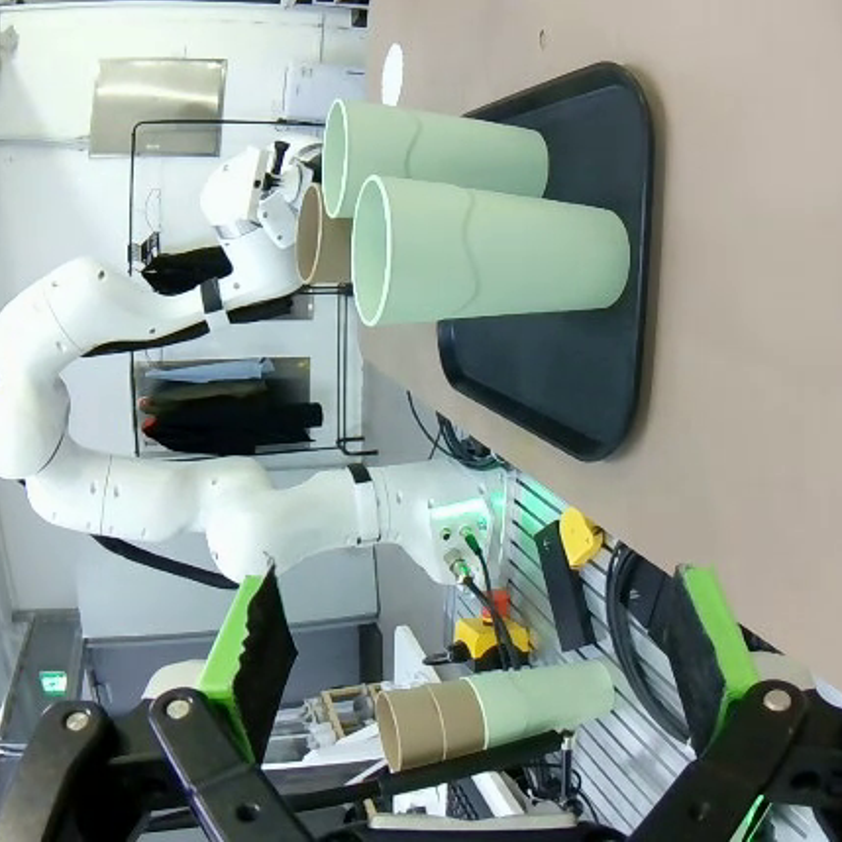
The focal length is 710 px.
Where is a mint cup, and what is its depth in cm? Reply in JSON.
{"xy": [369, 136], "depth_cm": 45.2}
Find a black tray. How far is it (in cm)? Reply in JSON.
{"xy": [558, 371], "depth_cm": 52.2}
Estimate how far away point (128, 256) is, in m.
3.754
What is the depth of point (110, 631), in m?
3.961
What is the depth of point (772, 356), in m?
0.328
